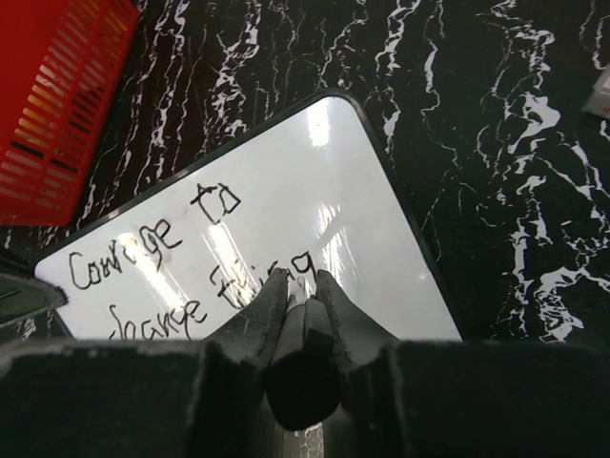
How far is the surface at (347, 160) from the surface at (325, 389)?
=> 172 millimeters
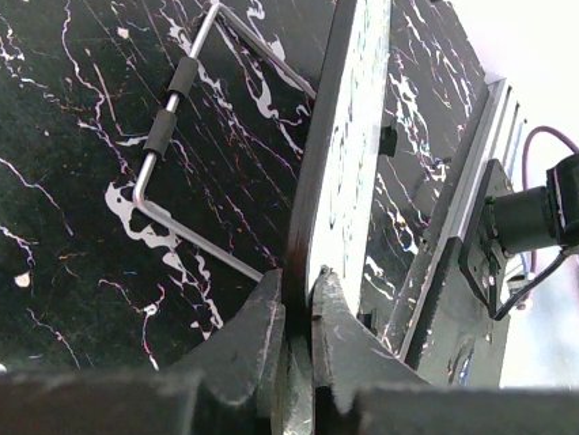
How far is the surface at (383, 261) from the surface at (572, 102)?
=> 528 millimeters
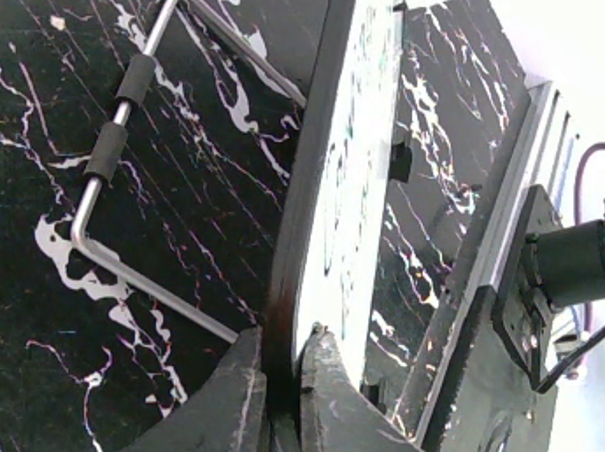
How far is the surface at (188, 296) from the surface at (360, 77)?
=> 140 millimeters
